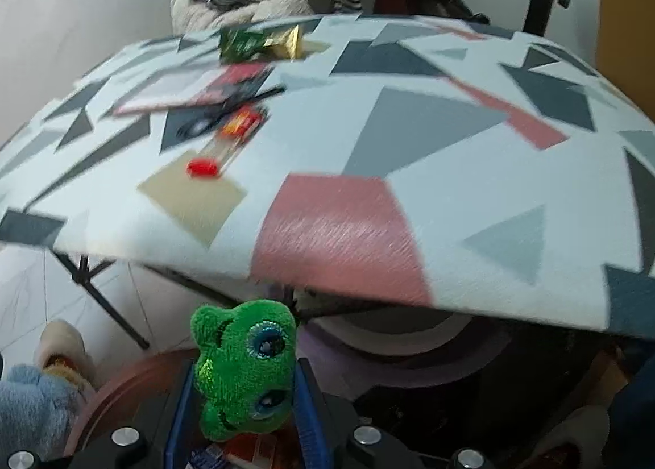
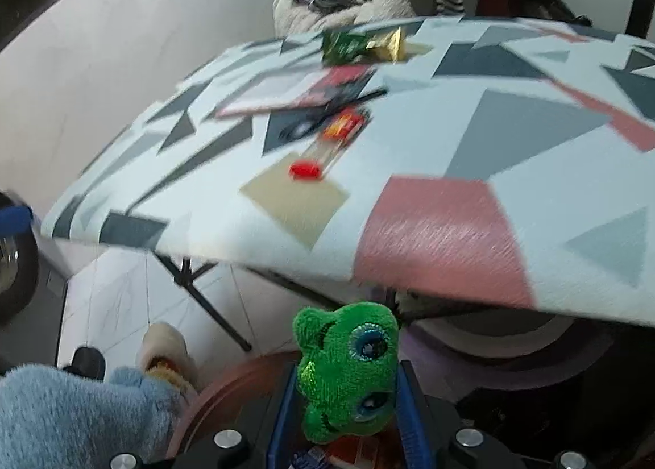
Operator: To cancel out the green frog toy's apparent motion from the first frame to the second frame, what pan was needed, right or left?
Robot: right
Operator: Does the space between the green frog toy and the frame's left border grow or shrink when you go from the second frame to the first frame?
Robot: shrink
